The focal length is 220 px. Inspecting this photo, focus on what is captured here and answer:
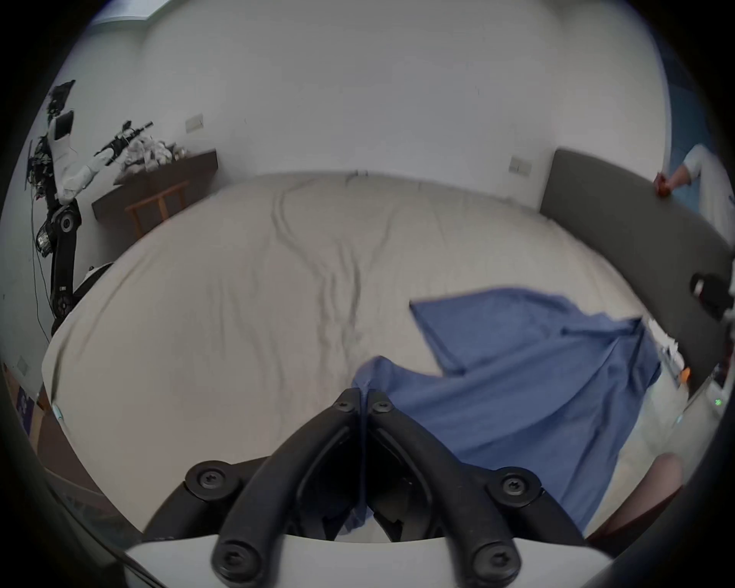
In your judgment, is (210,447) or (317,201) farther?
(317,201)

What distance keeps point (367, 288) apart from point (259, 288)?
17.9 cm

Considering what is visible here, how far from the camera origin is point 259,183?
0.961m

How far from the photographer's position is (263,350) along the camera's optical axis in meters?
0.245

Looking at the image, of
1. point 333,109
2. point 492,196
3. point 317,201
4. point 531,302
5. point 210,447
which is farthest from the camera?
point 492,196

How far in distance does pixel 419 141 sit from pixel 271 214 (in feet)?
3.165

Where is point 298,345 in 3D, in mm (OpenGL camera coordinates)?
(-85, -63, -255)

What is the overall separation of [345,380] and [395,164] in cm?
125.4

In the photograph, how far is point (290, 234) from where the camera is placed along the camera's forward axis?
48.4cm

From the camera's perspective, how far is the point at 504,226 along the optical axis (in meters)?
0.700

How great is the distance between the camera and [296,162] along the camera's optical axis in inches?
43.91

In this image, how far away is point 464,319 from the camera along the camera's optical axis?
12.08 inches

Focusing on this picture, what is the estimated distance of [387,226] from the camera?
0.551 meters

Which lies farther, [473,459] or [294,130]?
[294,130]

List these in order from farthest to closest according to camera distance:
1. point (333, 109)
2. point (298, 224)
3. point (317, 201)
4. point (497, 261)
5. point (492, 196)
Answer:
point (492, 196), point (333, 109), point (317, 201), point (298, 224), point (497, 261)

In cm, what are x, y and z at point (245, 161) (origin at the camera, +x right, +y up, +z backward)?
(-78.3, 85.8, -109.0)

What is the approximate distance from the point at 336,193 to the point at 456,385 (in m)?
0.788

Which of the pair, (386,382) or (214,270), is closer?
(386,382)

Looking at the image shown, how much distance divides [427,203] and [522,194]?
3.170 feet

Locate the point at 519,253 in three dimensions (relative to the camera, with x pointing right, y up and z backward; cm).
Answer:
(43.7, 12.1, -52.5)

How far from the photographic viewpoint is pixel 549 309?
328 millimetres

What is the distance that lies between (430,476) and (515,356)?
10.42 inches

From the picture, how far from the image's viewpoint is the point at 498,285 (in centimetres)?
38.7
